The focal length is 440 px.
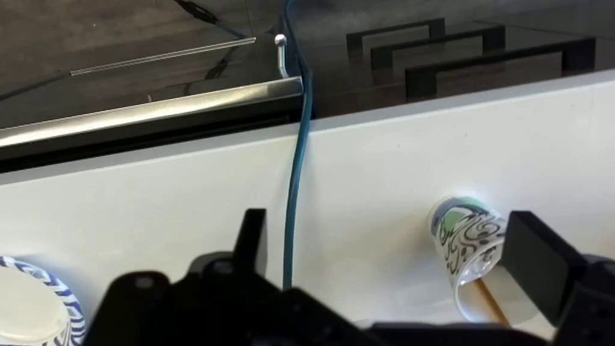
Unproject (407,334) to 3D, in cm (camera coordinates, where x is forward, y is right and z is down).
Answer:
(9.4, 2.1, 3.4)

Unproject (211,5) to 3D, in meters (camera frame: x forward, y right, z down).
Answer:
(1.151, -0.249, -0.435)

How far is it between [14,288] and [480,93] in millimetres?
504

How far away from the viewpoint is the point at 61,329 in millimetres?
467

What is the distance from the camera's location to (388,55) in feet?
2.403

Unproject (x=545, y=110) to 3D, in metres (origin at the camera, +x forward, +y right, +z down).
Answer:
(0.414, 0.220, -0.058)

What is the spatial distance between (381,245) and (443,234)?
0.254 ft

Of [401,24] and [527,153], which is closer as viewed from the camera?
[527,153]

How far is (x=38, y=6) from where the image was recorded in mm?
1130

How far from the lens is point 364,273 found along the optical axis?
0.473 metres

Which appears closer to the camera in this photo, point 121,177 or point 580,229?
point 121,177

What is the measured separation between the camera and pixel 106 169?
1.353 ft

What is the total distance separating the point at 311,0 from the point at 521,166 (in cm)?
85.5

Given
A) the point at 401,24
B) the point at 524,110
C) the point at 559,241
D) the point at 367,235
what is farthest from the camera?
the point at 401,24

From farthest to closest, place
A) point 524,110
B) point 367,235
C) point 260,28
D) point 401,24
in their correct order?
point 260,28 > point 401,24 > point 367,235 > point 524,110

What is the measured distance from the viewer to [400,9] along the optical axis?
3.814ft

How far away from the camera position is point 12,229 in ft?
1.407

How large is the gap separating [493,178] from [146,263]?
1.177 feet

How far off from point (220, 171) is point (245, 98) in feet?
0.267

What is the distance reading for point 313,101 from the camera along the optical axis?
46.5 cm

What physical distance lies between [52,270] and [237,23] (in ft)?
2.871

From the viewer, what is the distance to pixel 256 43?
1.167 meters
